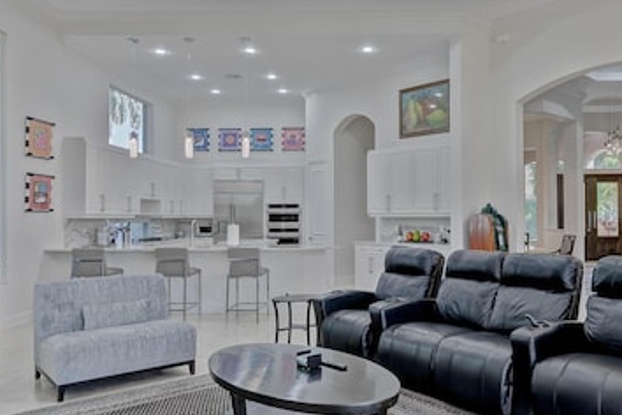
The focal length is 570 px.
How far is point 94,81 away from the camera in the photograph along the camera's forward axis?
8.61 m

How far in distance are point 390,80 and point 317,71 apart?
116 cm

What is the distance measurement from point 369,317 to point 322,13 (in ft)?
13.6

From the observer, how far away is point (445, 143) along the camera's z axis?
7665 millimetres

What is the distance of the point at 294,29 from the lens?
280 inches

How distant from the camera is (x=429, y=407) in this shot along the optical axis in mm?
3688

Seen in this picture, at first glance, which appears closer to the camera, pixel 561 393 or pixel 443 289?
pixel 561 393

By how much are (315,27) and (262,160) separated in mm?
4582

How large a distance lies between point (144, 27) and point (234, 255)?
3.06 meters

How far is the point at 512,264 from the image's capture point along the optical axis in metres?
3.98

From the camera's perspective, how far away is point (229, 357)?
3.34m

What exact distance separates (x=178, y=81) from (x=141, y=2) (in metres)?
3.20

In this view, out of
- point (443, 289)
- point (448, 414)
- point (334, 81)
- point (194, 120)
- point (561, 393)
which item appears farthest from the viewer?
point (194, 120)

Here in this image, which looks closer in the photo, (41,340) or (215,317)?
(41,340)

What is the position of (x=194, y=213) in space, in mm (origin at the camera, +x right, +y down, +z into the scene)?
(-2101, 116, 10841)

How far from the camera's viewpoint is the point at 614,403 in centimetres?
274

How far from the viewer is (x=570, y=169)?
10.8 m

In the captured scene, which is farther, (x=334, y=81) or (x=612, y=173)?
(x=612, y=173)

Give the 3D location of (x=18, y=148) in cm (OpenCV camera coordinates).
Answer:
(-328, -67, 691)

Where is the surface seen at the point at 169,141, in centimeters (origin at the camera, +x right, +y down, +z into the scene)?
(-266, -126, 1135)

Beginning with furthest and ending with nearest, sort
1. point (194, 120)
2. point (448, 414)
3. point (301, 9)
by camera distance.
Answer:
point (194, 120)
point (301, 9)
point (448, 414)

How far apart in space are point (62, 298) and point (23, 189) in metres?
2.97

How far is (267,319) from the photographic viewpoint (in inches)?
272
